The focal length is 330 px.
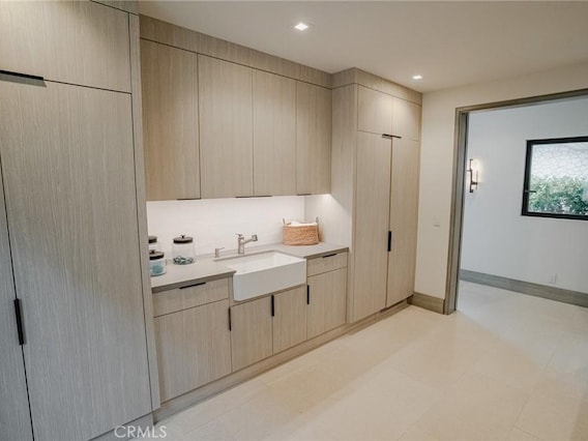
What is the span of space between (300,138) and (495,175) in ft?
10.7

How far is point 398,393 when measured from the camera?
243 centimetres

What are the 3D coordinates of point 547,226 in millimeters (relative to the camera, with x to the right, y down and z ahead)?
(3386, 75, 4258)

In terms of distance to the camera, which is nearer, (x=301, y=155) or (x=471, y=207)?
(x=301, y=155)

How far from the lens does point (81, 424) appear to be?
6.14ft

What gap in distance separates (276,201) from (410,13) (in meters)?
2.01

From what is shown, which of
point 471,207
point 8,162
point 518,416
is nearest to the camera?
point 8,162

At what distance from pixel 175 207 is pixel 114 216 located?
34.7 inches

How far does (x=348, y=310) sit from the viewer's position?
333 cm

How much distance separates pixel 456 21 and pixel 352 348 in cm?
276

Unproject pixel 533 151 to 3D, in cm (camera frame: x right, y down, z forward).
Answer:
(326, -94, 433)

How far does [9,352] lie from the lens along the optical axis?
1637 mm

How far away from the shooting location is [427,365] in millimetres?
2792

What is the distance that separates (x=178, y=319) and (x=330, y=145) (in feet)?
7.07

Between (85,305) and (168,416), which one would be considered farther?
(168,416)

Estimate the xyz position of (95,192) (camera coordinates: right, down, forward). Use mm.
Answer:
(-1058, -153, 1809)

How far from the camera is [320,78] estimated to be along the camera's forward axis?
126 inches

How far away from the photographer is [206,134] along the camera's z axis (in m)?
2.50

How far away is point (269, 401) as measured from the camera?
239 cm

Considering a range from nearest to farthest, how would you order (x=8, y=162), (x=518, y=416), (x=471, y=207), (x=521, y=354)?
(x=8, y=162) → (x=518, y=416) → (x=521, y=354) → (x=471, y=207)

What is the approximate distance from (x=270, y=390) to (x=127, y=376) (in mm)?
1024

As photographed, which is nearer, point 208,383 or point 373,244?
point 208,383

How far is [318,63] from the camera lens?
2.99 metres
